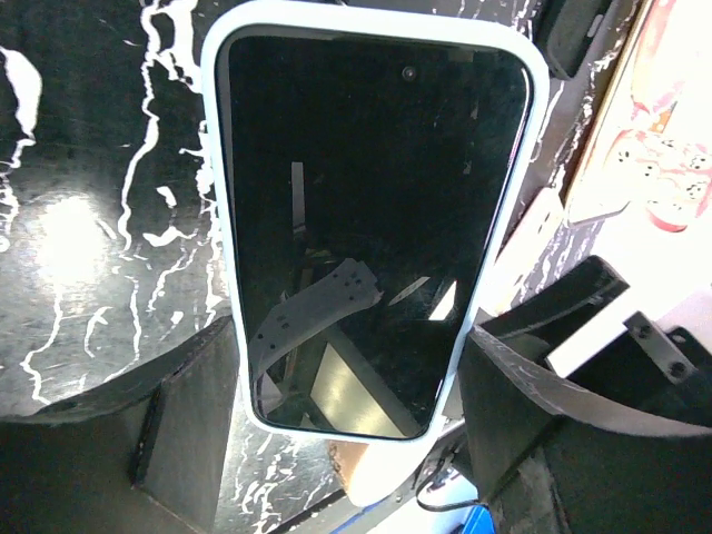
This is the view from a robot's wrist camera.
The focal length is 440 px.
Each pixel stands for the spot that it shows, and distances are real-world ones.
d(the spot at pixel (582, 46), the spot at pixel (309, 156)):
39.1 centimetres
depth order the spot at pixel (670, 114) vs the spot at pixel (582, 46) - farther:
the spot at pixel (670, 114)
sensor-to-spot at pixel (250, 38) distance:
9.1 centimetres
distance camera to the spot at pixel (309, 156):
10.6 centimetres
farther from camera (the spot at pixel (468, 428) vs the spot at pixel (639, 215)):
the spot at pixel (639, 215)
